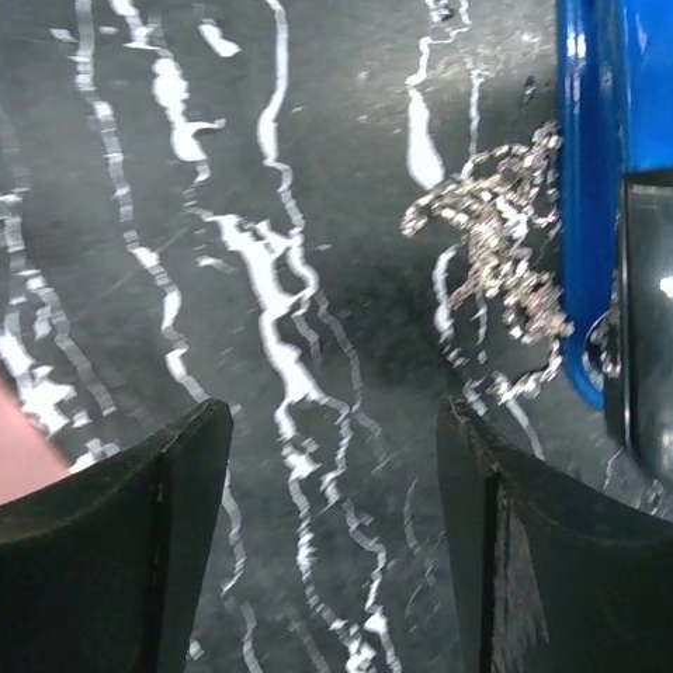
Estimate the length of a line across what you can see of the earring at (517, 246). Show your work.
Actual size ≈ 5.5 cm
Opposite edges: (468, 160), (568, 334)
Apparent size = √((568 - 468)² + (334 - 160)²) = 201 px
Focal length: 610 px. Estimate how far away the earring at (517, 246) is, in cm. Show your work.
Depth = focal length × actual size / apparent size = 610 × 5.5 / 201 = 16.7 cm
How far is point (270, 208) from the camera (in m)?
0.180
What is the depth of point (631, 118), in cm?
11.2
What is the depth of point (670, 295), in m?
0.111
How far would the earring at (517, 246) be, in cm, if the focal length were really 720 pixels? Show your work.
Depth = focal length × actual size / apparent size = 720 × 5.5 / 201 = 19.7 cm
